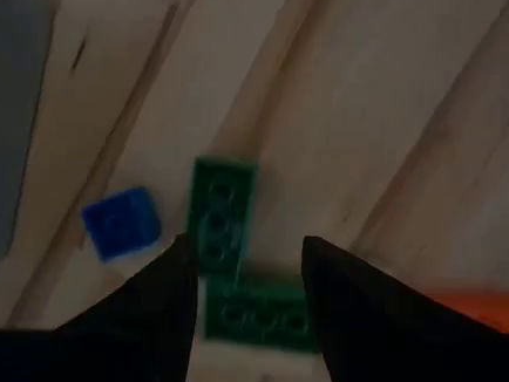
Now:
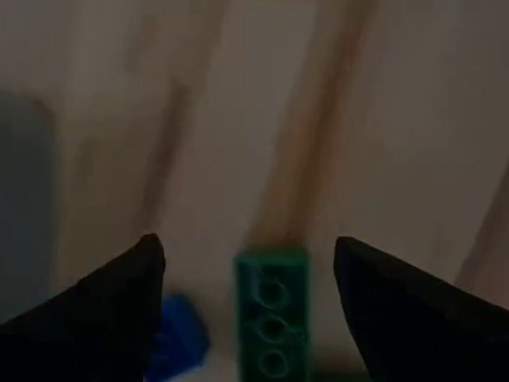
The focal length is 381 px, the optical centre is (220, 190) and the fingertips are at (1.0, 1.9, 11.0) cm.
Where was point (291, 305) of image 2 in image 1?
[236, 203]
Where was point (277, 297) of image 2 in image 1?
[226, 195]
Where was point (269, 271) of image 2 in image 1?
[221, 175]
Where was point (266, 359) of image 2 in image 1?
[208, 247]
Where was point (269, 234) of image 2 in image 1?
[227, 149]
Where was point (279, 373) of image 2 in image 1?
[217, 258]
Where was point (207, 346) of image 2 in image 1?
[158, 232]
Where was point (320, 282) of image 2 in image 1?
[263, 192]
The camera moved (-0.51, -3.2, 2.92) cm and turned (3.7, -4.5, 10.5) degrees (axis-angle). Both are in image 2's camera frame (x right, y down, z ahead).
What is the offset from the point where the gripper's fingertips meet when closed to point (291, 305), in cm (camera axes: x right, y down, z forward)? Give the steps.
Same point in image 1: (236, 203)
Lens distortion: small
With the camera's turn undone = (236, 203) rotated by (-3.7, 4.5, -10.5) degrees = (271, 222)
Parallax in y = 222 - 305 = -83 px
Pixels from centre = 222 - 190 = 32 px
Depth = (focal length * move down - pixels from centre * move ahead) / parallax = (381 * (-3.2) - 32 * 2.92) / (-83) = (-1219.2 - 93.44) / (-83) = -1312.64 / (-83) = 15.8 cm
Right of the camera = (x - centre x) * depth / focal length = (291 - 220) * 15.8 / 381 = 2.9 cm
Down from the camera = (y - centre y) * depth / focal length = (305 - 190) * 15.8 / 381 = 4.8 cm
From the fingertips = (right, down, depth) - fingertips = (2.9, 4.8, 15.8) - (1.0, 1.9, 11.0) = (1.9, 2.9, 4.8) cm
If I closed now, would that point be between the fingertips? no
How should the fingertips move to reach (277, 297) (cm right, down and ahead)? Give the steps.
Same point in image 1: (226, 195)
Lens distortion: small
With the camera's turn undone = (226, 195) rotated by (-3.7, 4.5, -10.5) degrees = (259, 216)
Parallax in y = 216 - 297 = -81 px
Pixels from centre = 216 - 190 = 26 px
Depth = (focal length * move down - pixels from centre * move ahead) / parallax = (381 * (-3.2) - 26 * 2.92) / (-81) = (-1219.2 - 75.92) / (-81) = -1295.12 / (-81) = 16.0 cm
Right of the camera = (x - centre x) * depth / focal length = (277 - 220) * 16.0 / 381 = 2.4 cm
Down from the camera = (y - centre y) * depth / focal length = (297 - 190) * 16.0 / 381 = 4.5 cm
From the fingertips = (right, down, depth) - fingertips = (2.4, 4.5, 16.0) - (1.0, 1.9, 11.0) = (1.4, 2.6, 5.0) cm
If I closed now, would that point be between the fingertips? no
